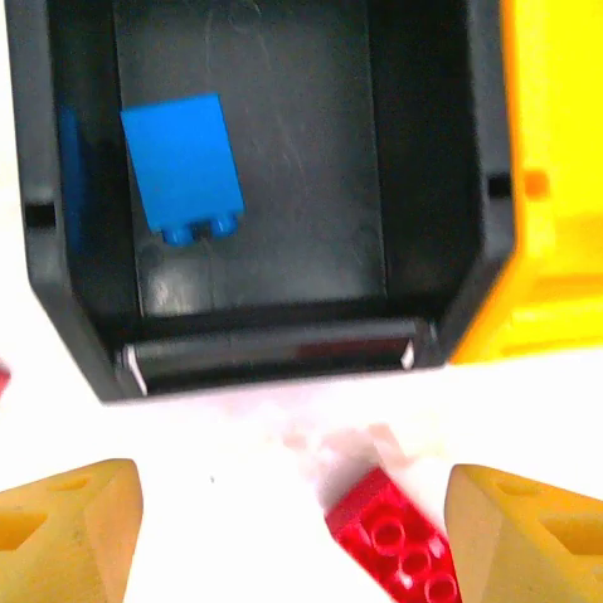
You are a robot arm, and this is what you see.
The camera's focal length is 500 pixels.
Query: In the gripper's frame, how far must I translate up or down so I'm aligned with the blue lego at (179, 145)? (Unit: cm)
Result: The gripper should go 4.9 centimeters up.
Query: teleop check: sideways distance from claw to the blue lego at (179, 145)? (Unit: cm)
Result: About 3.7 centimeters left, I think.
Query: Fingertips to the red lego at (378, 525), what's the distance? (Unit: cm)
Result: Close to 11.0 centimeters.
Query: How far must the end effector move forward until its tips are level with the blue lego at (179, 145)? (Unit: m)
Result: Approximately 0.095 meters.
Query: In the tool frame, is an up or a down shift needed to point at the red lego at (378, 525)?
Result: Move the gripper down.
